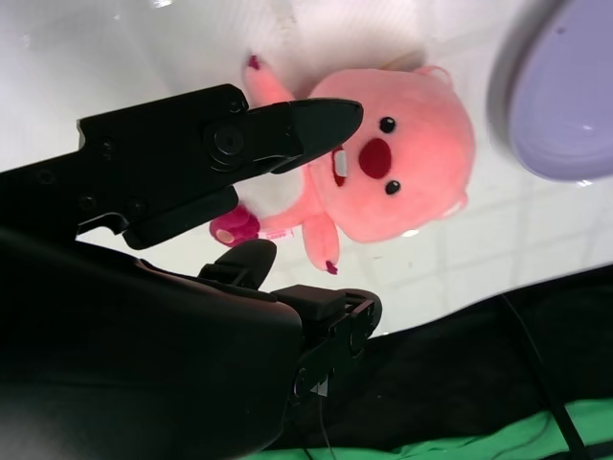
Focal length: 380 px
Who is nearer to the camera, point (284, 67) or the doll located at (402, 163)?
doll located at (402, 163)
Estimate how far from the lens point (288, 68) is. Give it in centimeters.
27.2
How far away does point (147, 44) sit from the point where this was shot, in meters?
0.251
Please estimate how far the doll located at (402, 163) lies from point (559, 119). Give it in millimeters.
172
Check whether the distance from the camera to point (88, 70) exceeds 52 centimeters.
nope
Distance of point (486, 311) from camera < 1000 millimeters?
yep
